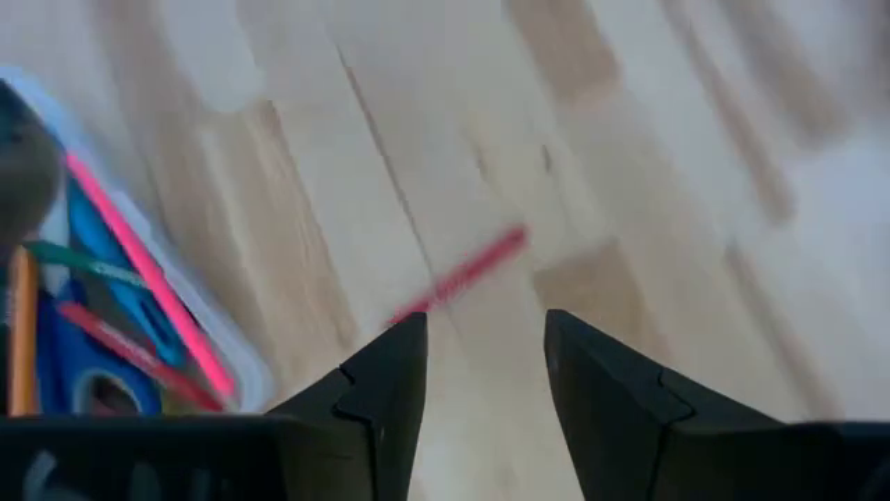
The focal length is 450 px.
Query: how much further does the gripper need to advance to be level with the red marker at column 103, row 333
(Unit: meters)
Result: Roughly 0.085 m.
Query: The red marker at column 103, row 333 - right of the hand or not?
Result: Nope
